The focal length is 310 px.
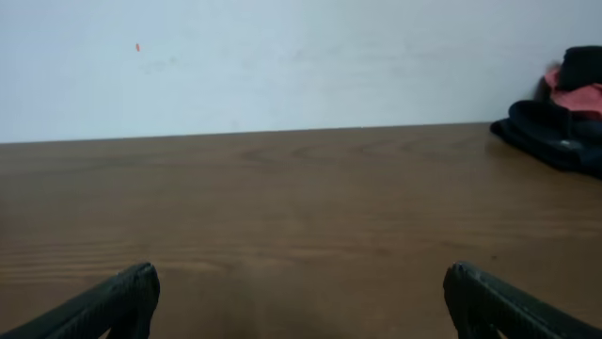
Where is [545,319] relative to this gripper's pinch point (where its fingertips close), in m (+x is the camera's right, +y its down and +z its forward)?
(0.048, -0.004, -0.036)

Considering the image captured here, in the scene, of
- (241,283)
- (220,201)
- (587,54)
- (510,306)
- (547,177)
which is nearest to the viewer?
(510,306)

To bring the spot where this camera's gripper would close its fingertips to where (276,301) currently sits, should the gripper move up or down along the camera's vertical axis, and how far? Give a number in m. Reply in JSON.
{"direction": "down", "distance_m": 0.087}

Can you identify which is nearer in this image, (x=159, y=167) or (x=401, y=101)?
(x=159, y=167)

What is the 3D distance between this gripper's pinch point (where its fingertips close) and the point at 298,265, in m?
0.230

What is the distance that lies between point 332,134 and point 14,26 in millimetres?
553

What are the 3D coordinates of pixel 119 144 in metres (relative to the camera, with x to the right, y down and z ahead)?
(-0.340, -0.047, 0.562)

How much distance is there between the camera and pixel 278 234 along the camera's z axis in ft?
1.172

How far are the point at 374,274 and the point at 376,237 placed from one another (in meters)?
0.054

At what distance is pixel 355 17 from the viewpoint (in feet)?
1.759

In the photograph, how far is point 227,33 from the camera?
1.723 feet

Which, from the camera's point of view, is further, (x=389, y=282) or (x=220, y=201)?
(x=220, y=201)

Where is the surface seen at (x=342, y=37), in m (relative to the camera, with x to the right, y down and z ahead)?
(0.071, -0.239, 0.550)

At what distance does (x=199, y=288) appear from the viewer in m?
0.290

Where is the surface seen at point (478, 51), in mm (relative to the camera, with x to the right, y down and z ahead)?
(341, -232, 591)

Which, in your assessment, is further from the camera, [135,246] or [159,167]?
[159,167]

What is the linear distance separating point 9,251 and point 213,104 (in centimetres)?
36.3

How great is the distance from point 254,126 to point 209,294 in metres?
0.387

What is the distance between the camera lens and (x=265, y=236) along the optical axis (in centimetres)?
35.2

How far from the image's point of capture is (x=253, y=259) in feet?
1.062

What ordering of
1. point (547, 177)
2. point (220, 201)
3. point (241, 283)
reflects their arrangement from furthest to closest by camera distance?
point (547, 177) > point (220, 201) > point (241, 283)

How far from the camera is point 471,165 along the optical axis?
50.2 cm

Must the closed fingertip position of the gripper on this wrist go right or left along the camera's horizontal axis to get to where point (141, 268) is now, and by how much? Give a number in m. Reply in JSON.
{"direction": "left", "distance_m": 0.046}

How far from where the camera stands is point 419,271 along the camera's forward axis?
12.19 inches

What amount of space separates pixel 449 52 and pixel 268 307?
564 mm

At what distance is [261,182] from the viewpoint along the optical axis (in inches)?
17.82

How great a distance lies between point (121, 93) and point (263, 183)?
330mm
